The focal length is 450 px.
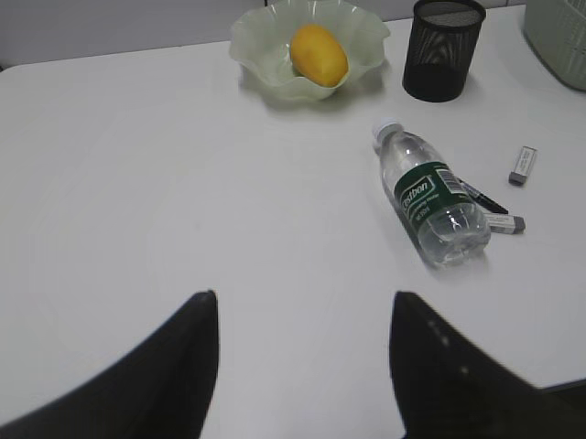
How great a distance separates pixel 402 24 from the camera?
0.706m

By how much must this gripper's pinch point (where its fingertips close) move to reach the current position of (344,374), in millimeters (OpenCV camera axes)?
(37, 98, 230)

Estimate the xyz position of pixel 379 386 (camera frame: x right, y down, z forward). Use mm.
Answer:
(66, 139, 344)

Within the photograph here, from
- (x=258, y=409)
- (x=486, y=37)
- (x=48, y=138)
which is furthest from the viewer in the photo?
(x=486, y=37)

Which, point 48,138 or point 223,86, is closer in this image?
point 48,138

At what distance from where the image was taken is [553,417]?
65 millimetres

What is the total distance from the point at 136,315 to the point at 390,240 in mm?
239

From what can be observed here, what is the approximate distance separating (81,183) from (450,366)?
487mm

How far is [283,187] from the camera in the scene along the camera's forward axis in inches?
18.96

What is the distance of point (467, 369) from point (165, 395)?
53mm

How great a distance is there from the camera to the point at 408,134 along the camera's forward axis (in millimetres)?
460

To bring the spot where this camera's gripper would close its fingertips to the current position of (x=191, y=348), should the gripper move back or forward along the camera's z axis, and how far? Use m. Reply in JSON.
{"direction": "back", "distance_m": 0.025}

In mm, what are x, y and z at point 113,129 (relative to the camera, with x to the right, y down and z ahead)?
(-219, -90, 551)

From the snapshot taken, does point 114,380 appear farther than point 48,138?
No

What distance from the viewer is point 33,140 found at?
54.1 cm

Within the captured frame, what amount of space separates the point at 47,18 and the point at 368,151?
465 millimetres

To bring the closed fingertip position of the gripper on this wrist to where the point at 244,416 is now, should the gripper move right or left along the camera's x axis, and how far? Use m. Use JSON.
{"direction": "left", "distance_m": 0.038}

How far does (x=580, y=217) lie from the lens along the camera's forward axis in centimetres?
44.7

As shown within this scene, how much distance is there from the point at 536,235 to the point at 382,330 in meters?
0.185

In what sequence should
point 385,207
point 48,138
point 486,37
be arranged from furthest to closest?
point 486,37 → point 48,138 → point 385,207

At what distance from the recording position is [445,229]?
38.2 centimetres

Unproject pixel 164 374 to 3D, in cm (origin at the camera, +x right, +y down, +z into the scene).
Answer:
(-2.3, 3.0, 8.0)

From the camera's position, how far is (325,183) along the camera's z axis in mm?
485

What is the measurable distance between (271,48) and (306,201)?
0.280m

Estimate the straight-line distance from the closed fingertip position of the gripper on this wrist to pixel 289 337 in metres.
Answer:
0.262

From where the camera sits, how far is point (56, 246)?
0.437 metres

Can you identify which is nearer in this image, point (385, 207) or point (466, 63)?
point (385, 207)
